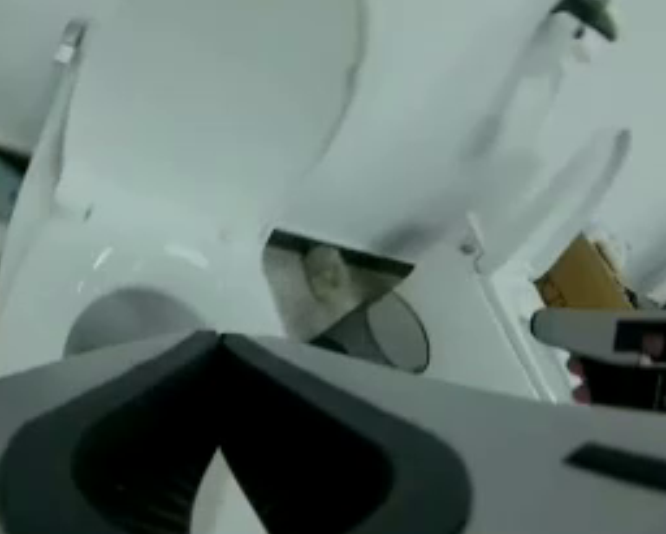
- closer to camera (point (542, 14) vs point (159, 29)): Point (159, 29)
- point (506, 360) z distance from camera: 42.0 inches
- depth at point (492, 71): 36.8 inches
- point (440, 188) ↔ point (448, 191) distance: 1.7 inches
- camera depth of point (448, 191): 52.0 inches
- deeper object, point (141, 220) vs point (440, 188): Point (440, 188)
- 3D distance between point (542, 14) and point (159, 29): 36.8 inches
